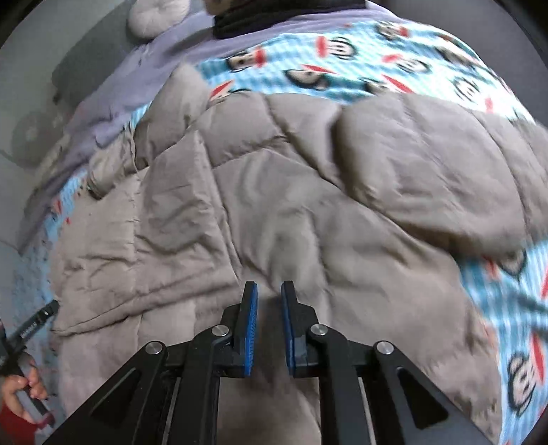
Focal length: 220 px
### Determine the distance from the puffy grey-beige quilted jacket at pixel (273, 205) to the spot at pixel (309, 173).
approx. 1.4 inches

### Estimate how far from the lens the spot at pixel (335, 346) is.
approx. 2.6 inches

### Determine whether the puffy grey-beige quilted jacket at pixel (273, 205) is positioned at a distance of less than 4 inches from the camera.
no

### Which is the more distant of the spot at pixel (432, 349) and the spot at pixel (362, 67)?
the spot at pixel (362, 67)

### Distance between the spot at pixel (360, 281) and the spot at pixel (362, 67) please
approx. 11.3 inches

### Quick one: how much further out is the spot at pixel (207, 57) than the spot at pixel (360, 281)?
approx. 9.8 inches

